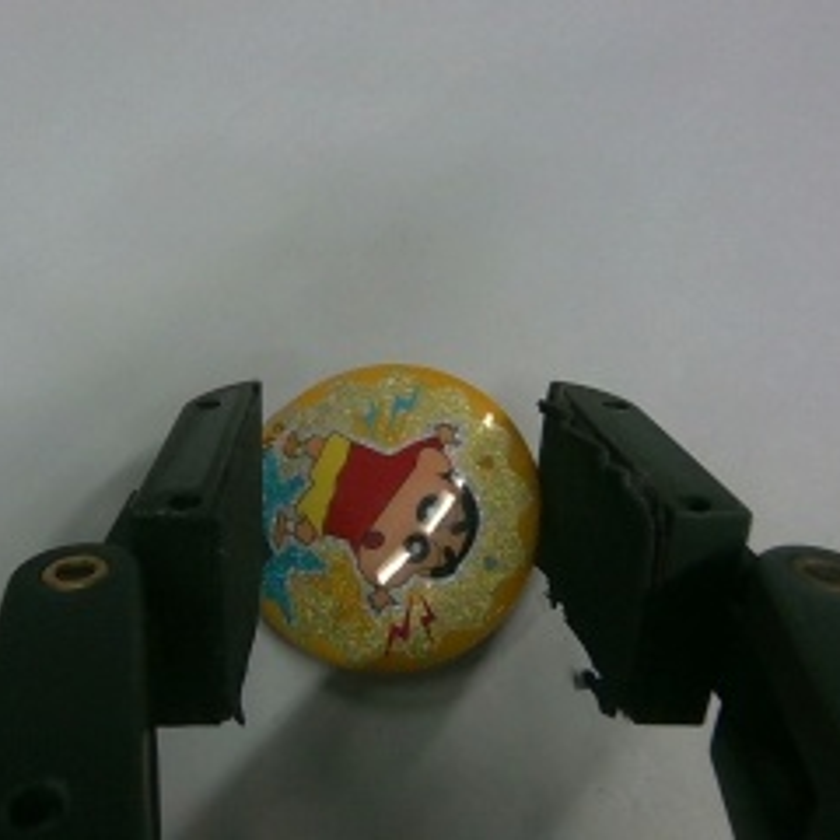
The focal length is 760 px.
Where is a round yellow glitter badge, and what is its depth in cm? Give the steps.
Pixel: (400, 481)
Edge pixels: (400, 365), (400, 670)
Size in the image = 670 − 365 = 305 px
Physical size ≈ 3.8 cm
Distance from the camera = focal length × physical size / size in the image = 760 × 3.8 / 305 = 9.5 cm
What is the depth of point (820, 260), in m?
0.137
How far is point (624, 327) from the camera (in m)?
0.130
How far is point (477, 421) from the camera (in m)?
0.097
